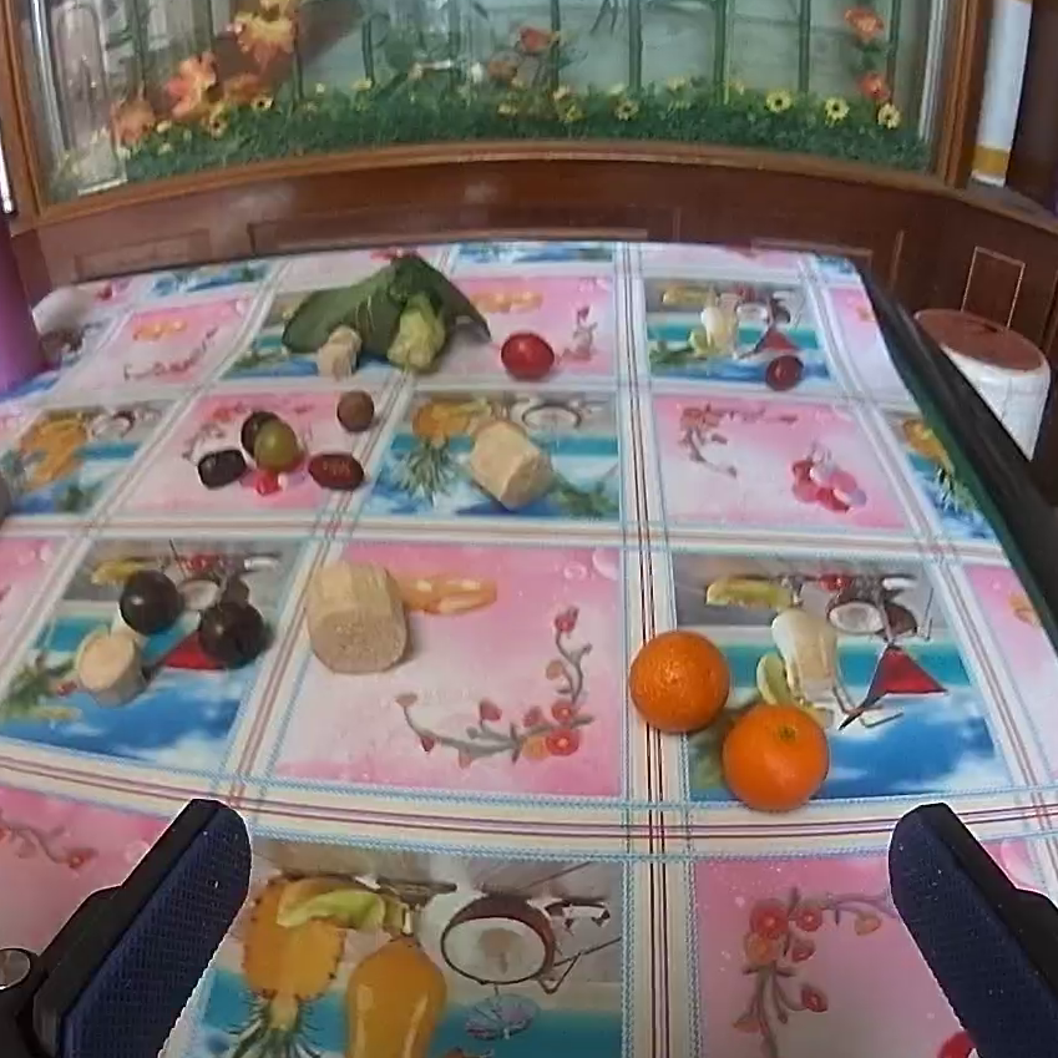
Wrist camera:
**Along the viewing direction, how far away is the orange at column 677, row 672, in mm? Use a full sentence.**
Looking through the camera, the orange at column 677, row 672 is about 251 mm away.

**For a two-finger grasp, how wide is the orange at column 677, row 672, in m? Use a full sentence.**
The width of the orange at column 677, row 672 is 0.034 m.

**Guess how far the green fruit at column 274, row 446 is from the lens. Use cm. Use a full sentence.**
Measured from the camera, the green fruit at column 274, row 446 is 37.7 cm away.

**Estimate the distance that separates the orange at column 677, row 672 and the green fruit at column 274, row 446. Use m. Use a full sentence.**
The distance separating the orange at column 677, row 672 and the green fruit at column 274, row 446 is roughly 0.248 m.

